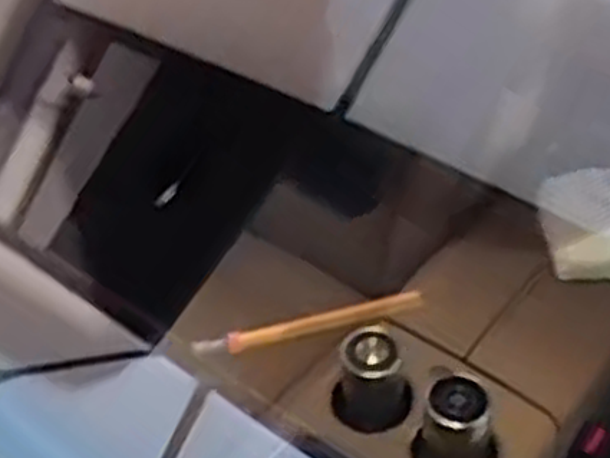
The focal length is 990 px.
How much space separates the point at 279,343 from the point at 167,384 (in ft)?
1.000

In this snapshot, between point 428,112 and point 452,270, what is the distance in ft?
0.774

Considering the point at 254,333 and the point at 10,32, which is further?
the point at 10,32

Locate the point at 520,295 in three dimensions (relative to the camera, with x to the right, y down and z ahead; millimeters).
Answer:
(307, 94, 1418)

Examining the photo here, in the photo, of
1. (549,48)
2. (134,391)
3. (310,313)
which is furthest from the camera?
(134,391)

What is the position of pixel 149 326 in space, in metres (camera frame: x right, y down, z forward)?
(-0.274, 0.172, 1.735)

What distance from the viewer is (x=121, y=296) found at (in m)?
1.839

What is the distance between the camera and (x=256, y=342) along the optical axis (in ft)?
5.082

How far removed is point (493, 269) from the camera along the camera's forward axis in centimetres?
141.2

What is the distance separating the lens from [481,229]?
1.387 metres

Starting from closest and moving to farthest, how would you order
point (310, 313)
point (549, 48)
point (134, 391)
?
point (549, 48), point (310, 313), point (134, 391)

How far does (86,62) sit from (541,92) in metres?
0.930

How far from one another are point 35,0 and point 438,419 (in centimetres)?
127.5

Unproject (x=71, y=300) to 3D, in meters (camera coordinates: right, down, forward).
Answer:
(-0.453, 0.139, 1.896)

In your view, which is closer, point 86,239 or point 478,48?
point 478,48

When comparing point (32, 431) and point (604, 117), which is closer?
point (604, 117)

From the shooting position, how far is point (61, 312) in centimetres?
188.7

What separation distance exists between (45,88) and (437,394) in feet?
3.888

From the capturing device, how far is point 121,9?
193.9cm

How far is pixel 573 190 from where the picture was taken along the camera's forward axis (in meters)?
1.266

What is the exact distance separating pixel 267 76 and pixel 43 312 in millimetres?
635

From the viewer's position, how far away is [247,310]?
1.581 meters

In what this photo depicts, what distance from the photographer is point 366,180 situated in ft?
5.305
